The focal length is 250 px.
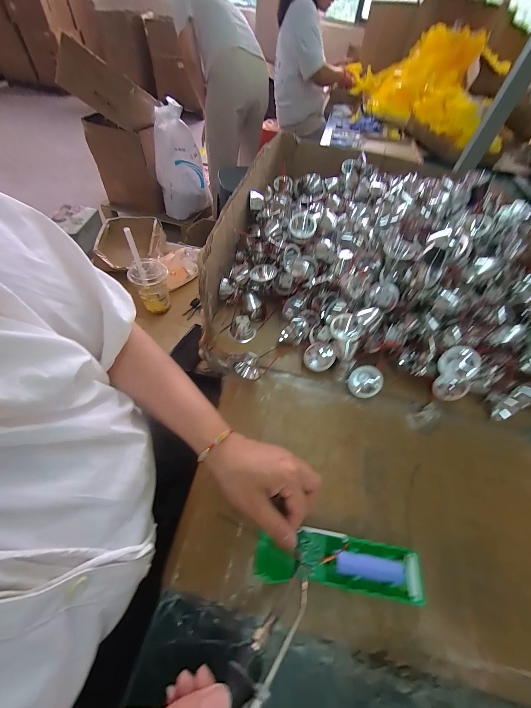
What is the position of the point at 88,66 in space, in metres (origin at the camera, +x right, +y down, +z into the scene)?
(-0.580, -0.940, 0.833)

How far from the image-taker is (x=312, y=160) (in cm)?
58.1

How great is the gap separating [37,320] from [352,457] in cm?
33.7

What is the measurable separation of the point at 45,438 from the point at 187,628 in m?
0.224

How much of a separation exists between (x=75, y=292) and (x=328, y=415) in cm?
31.7

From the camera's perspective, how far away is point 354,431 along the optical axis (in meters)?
0.341

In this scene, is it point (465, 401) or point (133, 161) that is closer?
point (465, 401)

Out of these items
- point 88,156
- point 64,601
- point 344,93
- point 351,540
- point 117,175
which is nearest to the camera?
point 64,601

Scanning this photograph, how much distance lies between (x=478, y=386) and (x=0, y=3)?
6.965 feet

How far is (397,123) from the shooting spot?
36.92 inches

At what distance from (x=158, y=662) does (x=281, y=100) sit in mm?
1661

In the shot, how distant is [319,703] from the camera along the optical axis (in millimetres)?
212

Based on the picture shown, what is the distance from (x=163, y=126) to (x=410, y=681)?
1.560m

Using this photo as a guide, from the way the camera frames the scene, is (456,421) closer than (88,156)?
Yes

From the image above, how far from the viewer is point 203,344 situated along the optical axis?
0.381 m

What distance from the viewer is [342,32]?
1.176 m

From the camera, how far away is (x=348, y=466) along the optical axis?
31.4 centimetres

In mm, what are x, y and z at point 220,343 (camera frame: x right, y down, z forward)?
(-68, -15, 385)

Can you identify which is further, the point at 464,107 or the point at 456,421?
the point at 464,107

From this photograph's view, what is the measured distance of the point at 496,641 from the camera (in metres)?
0.228

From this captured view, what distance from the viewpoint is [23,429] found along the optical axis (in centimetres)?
14.6

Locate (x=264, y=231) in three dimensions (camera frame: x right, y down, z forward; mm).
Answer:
(-1, -203, 420)

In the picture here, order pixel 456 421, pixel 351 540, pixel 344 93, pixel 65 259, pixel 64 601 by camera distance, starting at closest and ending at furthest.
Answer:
pixel 64 601, pixel 65 259, pixel 351 540, pixel 456 421, pixel 344 93
